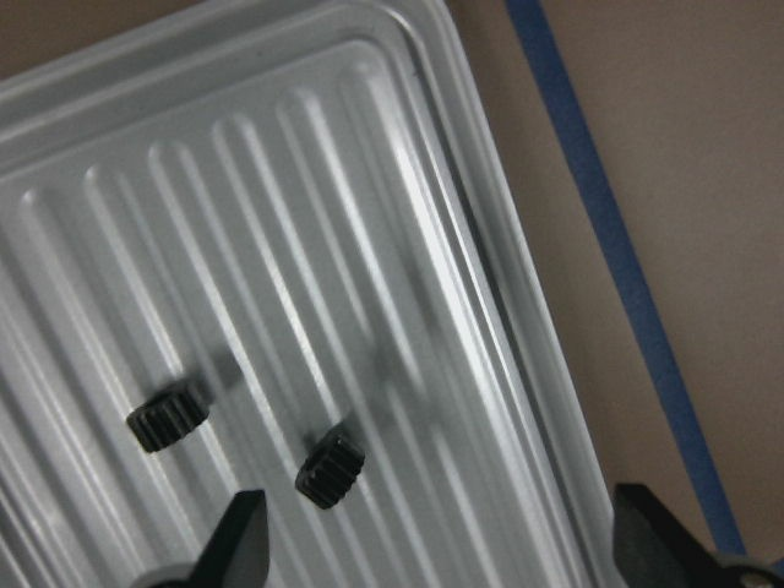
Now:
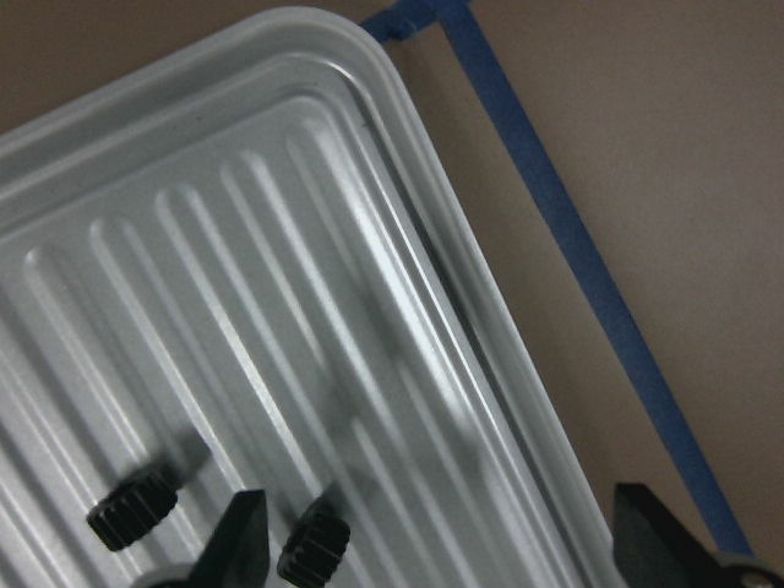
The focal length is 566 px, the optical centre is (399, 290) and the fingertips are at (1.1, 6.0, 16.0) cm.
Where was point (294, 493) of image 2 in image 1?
[315, 418]
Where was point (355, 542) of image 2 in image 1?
[367, 469]
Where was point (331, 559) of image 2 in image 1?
[346, 478]
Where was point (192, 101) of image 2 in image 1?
[255, 35]
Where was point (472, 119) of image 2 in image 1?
[516, 76]
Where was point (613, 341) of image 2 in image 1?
[627, 304]
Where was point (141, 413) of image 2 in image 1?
[181, 330]
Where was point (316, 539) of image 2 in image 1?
[335, 459]
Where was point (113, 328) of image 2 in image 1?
[161, 248]
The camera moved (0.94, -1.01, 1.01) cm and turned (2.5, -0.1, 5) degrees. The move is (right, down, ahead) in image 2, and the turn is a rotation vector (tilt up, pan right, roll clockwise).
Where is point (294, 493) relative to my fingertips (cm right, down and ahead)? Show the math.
Same point in image 1: (315, 418)
Lens distortion: small
With the camera's turn undone = (315, 418) rotated by (-2.5, 0.1, -5) degrees = (328, 451)
Shift in y = 451 - 493 = -42 px
Pixels from centre = 451 - 290 = 161 px
Depth = (focal length * move down - pixels from centre * move ahead) / shift = (566 * (-1.01) - 161 * 1.01) / (-42) = (-571.66 - 162.61) / (-42) = -734.27 / (-42) = 17.5 cm
Right of the camera = (x - centre x) * depth / focal length = (294 - 399) * 17.5 / 566 = -3.2 cm
Down from the camera = (y - centre y) * depth / focal length = (493 - 290) * 17.5 / 566 = 6.3 cm
From the fingertips = (right, down, depth) - fingertips = (-3.2, 6.3, 17.5) - (1.1, 6.0, 16.0) = (-4.3, 0.3, 1.5) cm
Between the fingers? no
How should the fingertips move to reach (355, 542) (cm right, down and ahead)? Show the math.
Same point in image 1: (367, 469)
Lens distortion: small
With the camera's turn undone = (367, 469) rotated by (-2.5, 0.1, -5) degrees = (385, 499)
Shift in y = 499 - 542 = -43 px
Pixels from centre = 499 - 290 = 209 px
Depth = (focal length * move down - pixels from centre * move ahead) / shift = (566 * (-1.01) - 209 * 1.01) / (-43) = (-571.66 - 211.09) / (-43) = -782.75 / (-43) = 18.2 cm
Right of the camera = (x - centre x) * depth / focal length = (355 - 399) * 18.2 / 566 = -1.4 cm
Down from the camera = (y - centre y) * depth / focal length = (542 - 290) * 18.2 / 566 = 8.1 cm
From the fingertips = (right, down, depth) - fingertips = (-1.4, 8.1, 18.2) - (1.1, 6.0, 16.0) = (-2.5, 2.1, 2.2) cm
Between the fingers? no
